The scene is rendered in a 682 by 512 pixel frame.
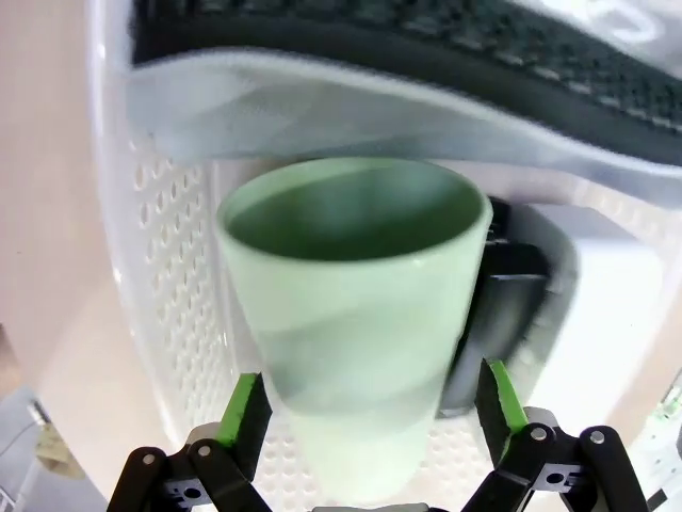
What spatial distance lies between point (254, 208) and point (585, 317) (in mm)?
133

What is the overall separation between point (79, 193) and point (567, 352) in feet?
0.818

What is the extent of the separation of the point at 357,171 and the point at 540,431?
10.3cm

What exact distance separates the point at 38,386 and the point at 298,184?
0.281 m

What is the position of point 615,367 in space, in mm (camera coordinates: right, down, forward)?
(133, 51, 150)

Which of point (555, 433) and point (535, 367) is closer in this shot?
point (555, 433)

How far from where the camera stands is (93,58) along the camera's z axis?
14.0 cm

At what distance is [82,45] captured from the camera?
0.136m

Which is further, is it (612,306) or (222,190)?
(222,190)

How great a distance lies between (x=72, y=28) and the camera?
0.130 m

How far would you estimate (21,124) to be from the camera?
14.8cm

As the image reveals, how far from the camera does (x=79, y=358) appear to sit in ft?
0.723

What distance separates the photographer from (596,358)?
0.476ft

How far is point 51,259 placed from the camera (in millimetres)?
187

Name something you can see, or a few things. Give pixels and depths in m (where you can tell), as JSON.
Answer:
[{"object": "black stapler", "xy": [504, 314], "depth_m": 0.144}, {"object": "pouch", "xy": [352, 101]}, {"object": "clock", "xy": [613, 309], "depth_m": 0.134}, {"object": "cup", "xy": [352, 277]}]

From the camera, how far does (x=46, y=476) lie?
155.3 centimetres

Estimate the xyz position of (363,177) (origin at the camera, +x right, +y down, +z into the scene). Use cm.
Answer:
(0.8, -3.0, 13.5)

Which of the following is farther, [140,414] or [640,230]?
[140,414]
